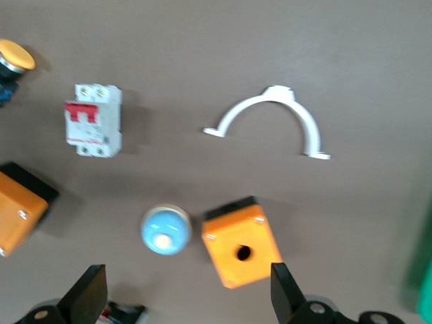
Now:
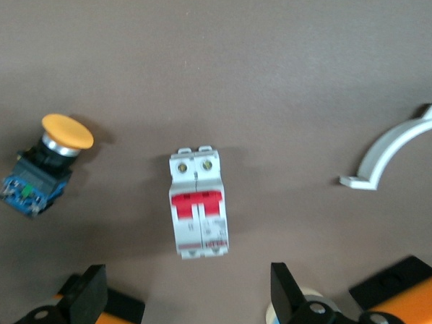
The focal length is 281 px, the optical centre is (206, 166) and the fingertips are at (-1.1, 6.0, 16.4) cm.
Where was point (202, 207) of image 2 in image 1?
[85, 115]
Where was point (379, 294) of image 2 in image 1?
[219, 214]
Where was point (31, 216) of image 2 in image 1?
out of view
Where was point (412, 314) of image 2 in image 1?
[225, 222]
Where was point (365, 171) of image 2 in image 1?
[220, 124]
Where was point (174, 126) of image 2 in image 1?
[94, 68]
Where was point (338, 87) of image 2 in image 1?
[210, 62]
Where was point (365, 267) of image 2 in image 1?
[218, 198]
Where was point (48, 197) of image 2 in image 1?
out of view
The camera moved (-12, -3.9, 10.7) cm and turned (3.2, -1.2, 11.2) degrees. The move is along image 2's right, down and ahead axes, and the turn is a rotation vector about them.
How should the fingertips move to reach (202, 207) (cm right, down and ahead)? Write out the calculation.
In image 1: (85, 115)
Lens distortion: small
With the camera's turn undone = (85, 115) rotated by (-3.2, 1.2, -11.2) degrees = (87, 155)
Shift in x = 87 - 202 = -115 px
Pixels from centre = 87 - 206 = -119 px
Depth = (focal length * move right - pixels from centre * move ahead) / shift = (281 * (-12) - (-119) * 10.7) / (-115) = (-3372 - (-1273.3)) / (-115) = -2098.7 / (-115) = 18.2 cm
Right of the camera = (x - centre x) * depth / focal length = (202 - 206) * 18.2 / 281 = -0.3 cm
Down from the camera = (y - centre y) * depth / focal length = (207 - 166) * 18.2 / 281 = 2.7 cm
From the fingertips = (right, down, depth) - fingertips = (-0.3, 2.7, 18.2) - (-1.1, 6.0, 16.4) = (0.8, -3.3, 1.8) cm
If I closed now, would that point be between the fingertips? no
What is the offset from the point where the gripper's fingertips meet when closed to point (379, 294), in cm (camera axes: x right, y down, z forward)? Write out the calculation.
In image 1: (219, 214)
Lens distortion: small
With the camera's turn undone = (219, 214) rotated by (-3.2, 1.2, -11.2) degrees = (236, 226)
Shift in x = 236 - 379 = -143 px
Pixels from centre = 236 - 206 = 30 px
Depth = (focal length * move right - pixels from centre * move ahead) / shift = (281 * (-12) - 30 * 10.7) / (-143) = (-3372 - 321) / (-143) = -3693 / (-143) = 25.8 cm
Right of the camera ≈ 16.1 cm
Down from the camera ≈ 11.9 cm
From the fingertips = (right, down, depth) - fingertips = (16.1, 11.9, 25.8) - (-1.1, 6.0, 16.4) = (17.2, 5.9, 9.4) cm
If I closed now, would that point be between the fingertips? no
